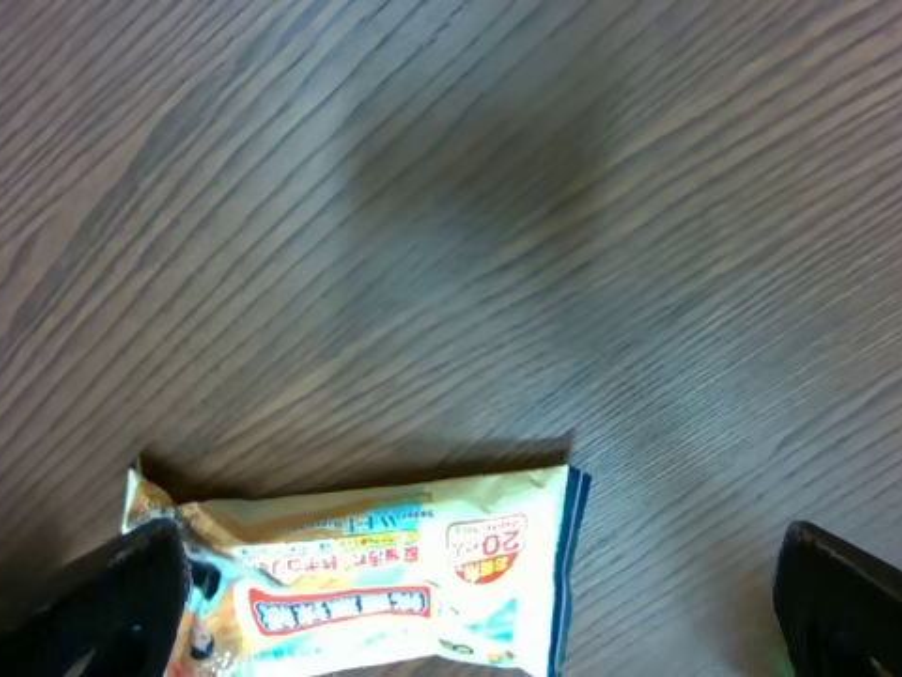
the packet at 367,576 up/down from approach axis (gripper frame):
156 millimeters down
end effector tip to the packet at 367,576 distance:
220 millimeters
